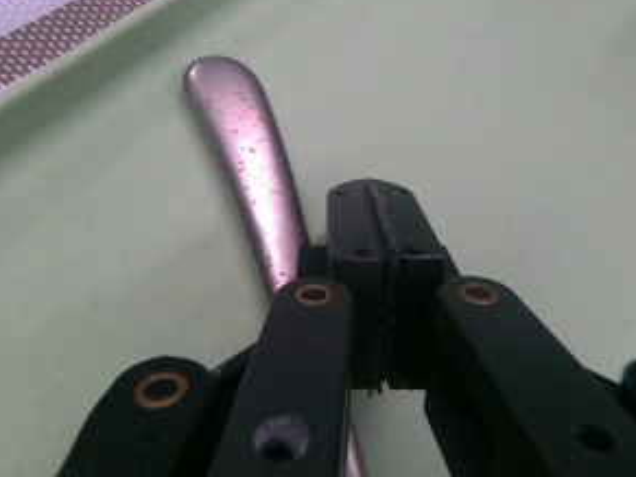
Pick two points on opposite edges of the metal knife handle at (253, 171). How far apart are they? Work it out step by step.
Actual size ≈ 1.5 cm
Opposite edges: (229, 181), (288, 157)
Size in pixels = √((288 − 229)² + (181 − 157)²) = 64 px
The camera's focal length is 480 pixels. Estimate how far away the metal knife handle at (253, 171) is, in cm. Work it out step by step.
Depth = focal length × actual size / size in pixels = 480 × 1.5 / 64 = 11.2 cm
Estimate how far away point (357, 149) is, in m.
0.12
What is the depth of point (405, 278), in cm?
7.6
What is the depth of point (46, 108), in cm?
9.8
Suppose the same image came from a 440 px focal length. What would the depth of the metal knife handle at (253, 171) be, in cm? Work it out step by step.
Depth = focal length × actual size / size in pixels = 440 × 1.5 / 64 = 10.3 cm
